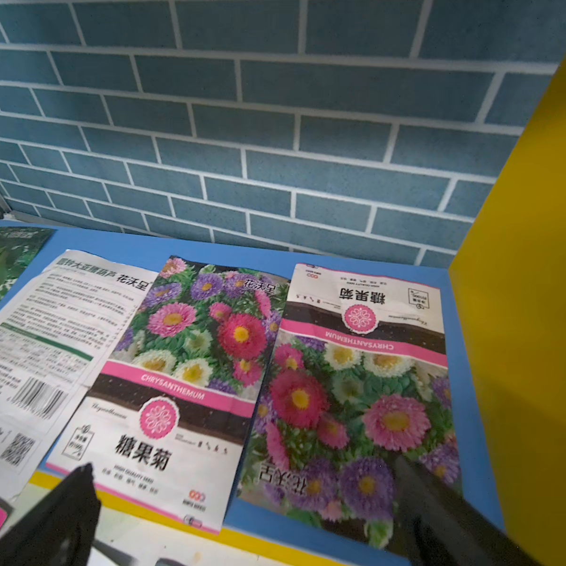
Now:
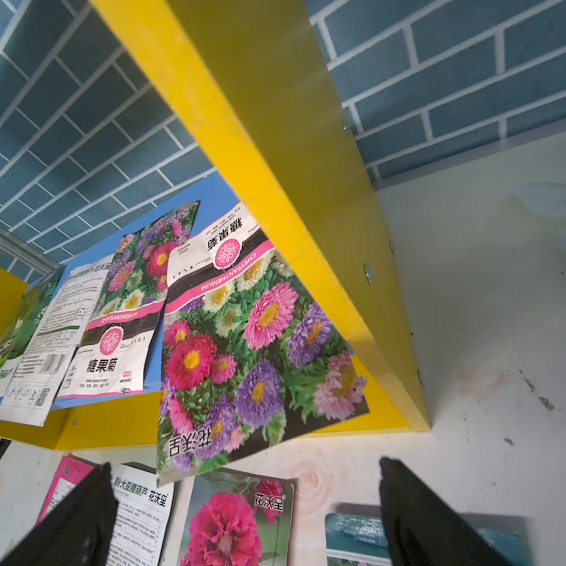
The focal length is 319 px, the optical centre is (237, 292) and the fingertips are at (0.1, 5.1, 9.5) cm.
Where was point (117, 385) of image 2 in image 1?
[178, 506]
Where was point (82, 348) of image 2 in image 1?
[105, 403]
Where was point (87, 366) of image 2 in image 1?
[117, 442]
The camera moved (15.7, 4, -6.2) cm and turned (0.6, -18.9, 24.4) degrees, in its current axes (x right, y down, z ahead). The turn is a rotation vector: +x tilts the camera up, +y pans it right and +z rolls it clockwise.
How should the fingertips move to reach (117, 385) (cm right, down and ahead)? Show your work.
Match in image 1: (178, 506)
Lens distortion: small
With the camera's turn undone = (178, 506) rotated by (-0.6, 18.9, -24.4) degrees = (381, 503)
Disparity in x = 381 - 117 = 264 px
Pixels from centre = 381 - 237 = 144 px
Depth = (focal length × move right - pixels from centre × move ahead) / disparity = (319 × 15.7 - 144 × (-6.2)) / 264 = (5008.3 - (-892.8)) / 264 = 5901.1 / 264 = 22.4 cm
Right of the camera ≈ -8.4 cm
Down from the camera ≈ 6.0 cm
Offset = (right, down, depth) - fingertips = (-8.4, 6.0, 22.4) - (0.1, 5.1, 9.5) = (-8.5, 0.9, 12.9) cm
Would closing now pinch that exact spot? no
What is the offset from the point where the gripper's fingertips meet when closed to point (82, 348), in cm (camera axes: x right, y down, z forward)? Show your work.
Match in image 1: (105, 403)
Lens distortion: small
With the camera's turn undone = (105, 403) rotated by (-0.6, 18.9, -24.4) degrees = (268, 422)
Disparity in x = 268 - 82 = 186 px
Pixels from centre = 268 - 237 = 31 px
Depth = (focal length × move right - pixels from centre × move ahead) / disparity = (319 × 15.7 - 31 × (-6.2)) / 186 = (5008.3 - (-192.2)) / 186 = 5200.5 / 186 = 28.0 cm
Right of the camera ≈ -13.6 cm
Down from the camera ≈ 4.5 cm
Offset = (right, down, depth) - fingertips = (-13.6, 4.5, 28.0) - (0.1, 5.1, 9.5) = (-13.7, -0.6, 18.5) cm
Would closing now pinch that exact spot? no
